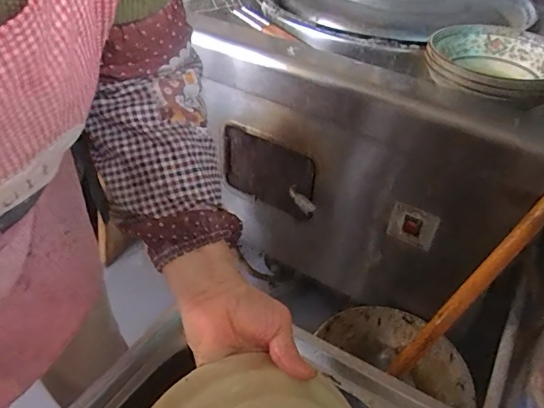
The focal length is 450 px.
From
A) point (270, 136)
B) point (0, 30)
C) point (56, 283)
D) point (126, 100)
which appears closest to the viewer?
point (0, 30)

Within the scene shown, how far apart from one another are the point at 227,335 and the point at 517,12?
1208 millimetres

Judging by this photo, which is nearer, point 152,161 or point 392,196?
point 152,161

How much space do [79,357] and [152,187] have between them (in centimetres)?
54.5

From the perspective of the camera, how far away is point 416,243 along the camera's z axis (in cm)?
83.3

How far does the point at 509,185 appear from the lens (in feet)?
2.240

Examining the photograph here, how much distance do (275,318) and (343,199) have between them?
535 mm

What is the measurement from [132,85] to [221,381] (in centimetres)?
25.5

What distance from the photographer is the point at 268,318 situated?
0.389m

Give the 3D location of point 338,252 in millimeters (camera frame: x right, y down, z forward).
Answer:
(144, 104, 975)

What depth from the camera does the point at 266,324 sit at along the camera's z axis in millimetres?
388

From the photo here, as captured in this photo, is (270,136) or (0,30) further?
(270,136)

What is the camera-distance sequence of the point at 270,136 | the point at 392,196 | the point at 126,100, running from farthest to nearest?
the point at 270,136 → the point at 392,196 → the point at 126,100

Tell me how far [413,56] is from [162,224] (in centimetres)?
64.2

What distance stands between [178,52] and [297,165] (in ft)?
1.741

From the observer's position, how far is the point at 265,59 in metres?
0.815

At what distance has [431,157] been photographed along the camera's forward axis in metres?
0.753

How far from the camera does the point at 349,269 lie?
975 millimetres

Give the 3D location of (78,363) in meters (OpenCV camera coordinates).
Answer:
(-0.338, 0.280, 0.801)

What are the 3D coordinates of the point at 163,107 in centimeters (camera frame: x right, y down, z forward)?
(-9.1, -8.1, 38.5)

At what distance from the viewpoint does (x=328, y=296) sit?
3.370 feet

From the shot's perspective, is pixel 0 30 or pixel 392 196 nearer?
pixel 0 30

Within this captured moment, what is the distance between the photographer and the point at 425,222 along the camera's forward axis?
789 mm
